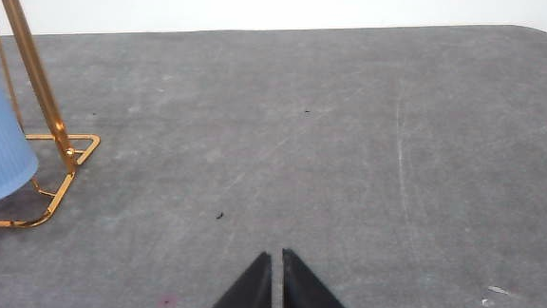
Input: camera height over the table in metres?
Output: Around 0.206 m
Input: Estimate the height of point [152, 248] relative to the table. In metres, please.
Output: Around 0.000 m
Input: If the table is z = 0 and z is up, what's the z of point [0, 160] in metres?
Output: Around 0.060 m
